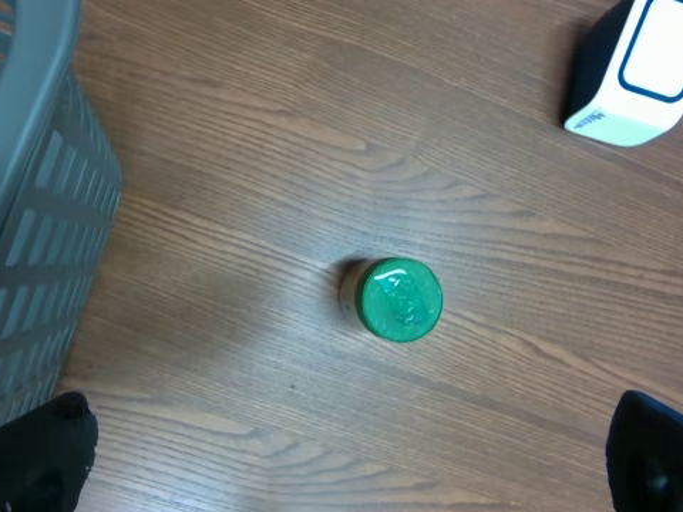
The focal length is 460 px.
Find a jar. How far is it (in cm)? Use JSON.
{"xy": [400, 297], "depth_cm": 35.3}
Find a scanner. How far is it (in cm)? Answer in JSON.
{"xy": [646, 64], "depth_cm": 41.1}
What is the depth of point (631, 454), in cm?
8.6
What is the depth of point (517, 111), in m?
0.468
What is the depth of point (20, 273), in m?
0.209
